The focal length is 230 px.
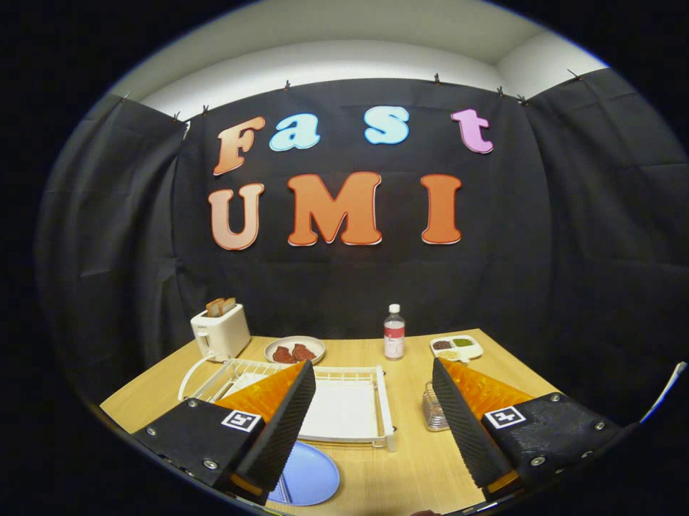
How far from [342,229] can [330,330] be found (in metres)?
0.433

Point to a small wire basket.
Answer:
(434,408)

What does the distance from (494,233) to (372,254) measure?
476 millimetres

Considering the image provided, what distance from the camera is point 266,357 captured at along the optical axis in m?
0.597

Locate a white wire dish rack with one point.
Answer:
[344, 408]

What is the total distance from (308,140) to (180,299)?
0.967m

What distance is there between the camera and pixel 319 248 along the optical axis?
2.735 feet

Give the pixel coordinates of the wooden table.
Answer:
[407, 465]

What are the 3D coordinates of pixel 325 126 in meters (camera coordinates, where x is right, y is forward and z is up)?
(-0.092, 0.797, 0.600)

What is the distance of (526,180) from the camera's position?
667mm

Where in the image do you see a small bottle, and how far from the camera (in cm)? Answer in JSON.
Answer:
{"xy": [393, 330], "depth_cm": 59.1}

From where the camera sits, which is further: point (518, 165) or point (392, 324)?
point (518, 165)

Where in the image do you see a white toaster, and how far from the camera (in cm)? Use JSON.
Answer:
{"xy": [220, 330], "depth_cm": 56.3}

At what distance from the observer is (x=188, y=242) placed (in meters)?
0.895

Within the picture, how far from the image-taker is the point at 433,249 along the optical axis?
2.582 feet

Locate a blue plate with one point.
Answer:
(311,477)

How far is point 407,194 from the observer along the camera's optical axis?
2.565ft

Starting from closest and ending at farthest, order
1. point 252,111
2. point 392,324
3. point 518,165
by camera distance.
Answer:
point 392,324, point 518,165, point 252,111

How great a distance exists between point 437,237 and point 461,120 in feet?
1.961

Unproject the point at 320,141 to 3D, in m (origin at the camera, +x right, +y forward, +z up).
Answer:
(-0.105, 0.804, 0.516)

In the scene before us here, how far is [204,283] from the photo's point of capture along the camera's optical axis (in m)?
0.911

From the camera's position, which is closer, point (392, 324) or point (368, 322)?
point (392, 324)

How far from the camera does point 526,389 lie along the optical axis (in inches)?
13.21
